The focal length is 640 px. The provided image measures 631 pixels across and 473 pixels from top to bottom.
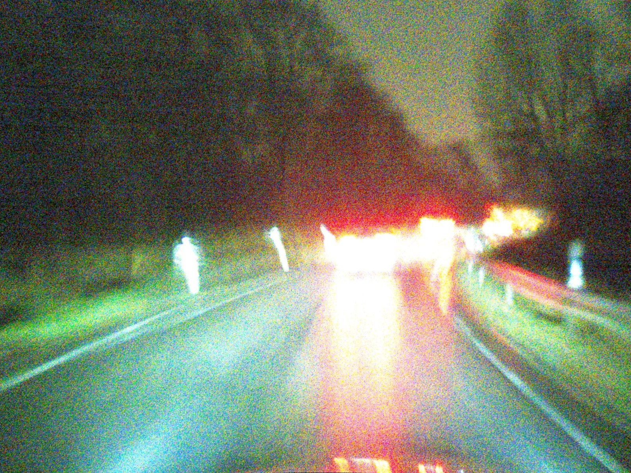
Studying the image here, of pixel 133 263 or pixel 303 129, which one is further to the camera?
pixel 303 129

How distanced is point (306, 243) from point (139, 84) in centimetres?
1721

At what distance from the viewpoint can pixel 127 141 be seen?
904 inches

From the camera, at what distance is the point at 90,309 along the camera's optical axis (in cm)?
1049

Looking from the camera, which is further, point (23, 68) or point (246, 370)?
point (23, 68)

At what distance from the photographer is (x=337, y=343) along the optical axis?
27.3ft

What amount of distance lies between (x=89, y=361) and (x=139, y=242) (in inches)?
674

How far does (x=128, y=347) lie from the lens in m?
7.74

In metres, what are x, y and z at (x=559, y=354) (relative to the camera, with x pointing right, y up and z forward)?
(2.82, -1.30, 7.35)

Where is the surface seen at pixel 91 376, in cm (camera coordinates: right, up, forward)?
(-223, -133, 635)

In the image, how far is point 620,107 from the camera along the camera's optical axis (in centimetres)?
2997

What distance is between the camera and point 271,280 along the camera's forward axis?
16.4 m

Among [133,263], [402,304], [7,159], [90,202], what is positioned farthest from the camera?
[133,263]

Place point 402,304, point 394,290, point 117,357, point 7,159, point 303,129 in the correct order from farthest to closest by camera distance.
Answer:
point 303,129
point 7,159
point 394,290
point 402,304
point 117,357

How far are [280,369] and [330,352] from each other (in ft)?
3.53

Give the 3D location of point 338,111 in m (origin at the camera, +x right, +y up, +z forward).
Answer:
(1.50, 7.66, 40.97)

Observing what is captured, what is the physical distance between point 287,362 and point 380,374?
1137 mm

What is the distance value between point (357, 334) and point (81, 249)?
13.4 metres

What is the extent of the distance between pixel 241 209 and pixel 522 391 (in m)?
27.4

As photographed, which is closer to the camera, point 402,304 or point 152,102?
point 402,304

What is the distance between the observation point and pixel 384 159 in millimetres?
45507

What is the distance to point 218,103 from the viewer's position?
2717 centimetres

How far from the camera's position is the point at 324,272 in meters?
18.7
